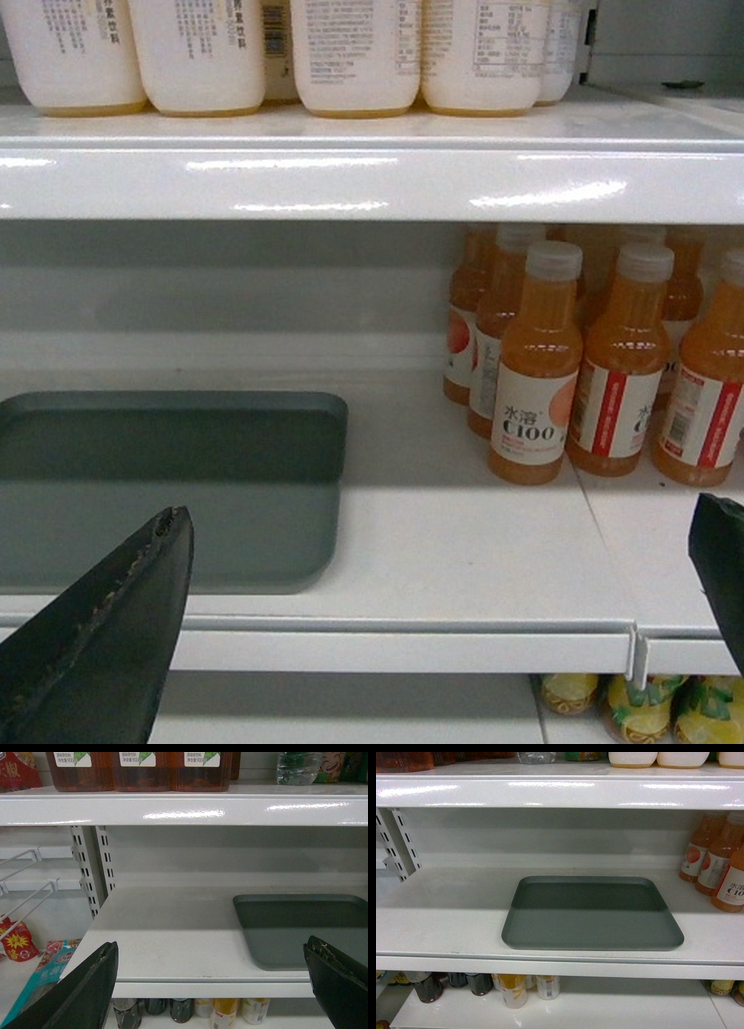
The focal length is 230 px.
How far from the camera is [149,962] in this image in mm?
428

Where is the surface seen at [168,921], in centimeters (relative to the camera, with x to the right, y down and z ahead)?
(-5.0, 5.7, 54.5)

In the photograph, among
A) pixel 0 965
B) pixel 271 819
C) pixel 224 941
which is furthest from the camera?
pixel 0 965

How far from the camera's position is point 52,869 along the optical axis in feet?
2.090

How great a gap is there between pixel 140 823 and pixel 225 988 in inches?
11.75

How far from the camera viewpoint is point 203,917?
55.5cm

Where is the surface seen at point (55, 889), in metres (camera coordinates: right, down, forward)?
(-0.387, -0.019, 0.664)

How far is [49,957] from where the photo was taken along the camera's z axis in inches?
28.40

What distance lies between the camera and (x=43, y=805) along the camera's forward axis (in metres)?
0.237

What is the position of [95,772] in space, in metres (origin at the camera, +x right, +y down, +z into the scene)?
(-0.113, -0.146, 0.275)

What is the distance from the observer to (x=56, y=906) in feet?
2.286

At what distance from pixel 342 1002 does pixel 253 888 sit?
0.615m

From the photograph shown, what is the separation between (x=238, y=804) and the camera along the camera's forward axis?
0.758 feet

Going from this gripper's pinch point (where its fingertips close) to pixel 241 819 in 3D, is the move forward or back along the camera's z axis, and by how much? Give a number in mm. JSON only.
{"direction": "forward", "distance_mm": 137}

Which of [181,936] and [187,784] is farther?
[181,936]

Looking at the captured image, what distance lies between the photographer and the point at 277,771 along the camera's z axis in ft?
1.291

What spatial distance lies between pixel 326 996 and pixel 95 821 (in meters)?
0.242

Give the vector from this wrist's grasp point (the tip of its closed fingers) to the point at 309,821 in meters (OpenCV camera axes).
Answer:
(0.113, -0.099, 0.138)

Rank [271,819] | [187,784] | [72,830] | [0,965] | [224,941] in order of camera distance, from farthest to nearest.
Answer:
[0,965]
[72,830]
[224,941]
[187,784]
[271,819]

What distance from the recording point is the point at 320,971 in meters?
0.091

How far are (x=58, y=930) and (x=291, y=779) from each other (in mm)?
749

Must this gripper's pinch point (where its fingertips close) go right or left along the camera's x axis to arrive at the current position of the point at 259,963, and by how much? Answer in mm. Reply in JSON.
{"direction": "right", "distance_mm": 114}

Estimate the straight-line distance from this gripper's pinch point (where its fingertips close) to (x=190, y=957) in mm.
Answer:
350

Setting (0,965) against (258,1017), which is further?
(0,965)

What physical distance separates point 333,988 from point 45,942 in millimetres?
857

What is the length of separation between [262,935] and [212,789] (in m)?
0.322

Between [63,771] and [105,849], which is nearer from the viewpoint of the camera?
[63,771]
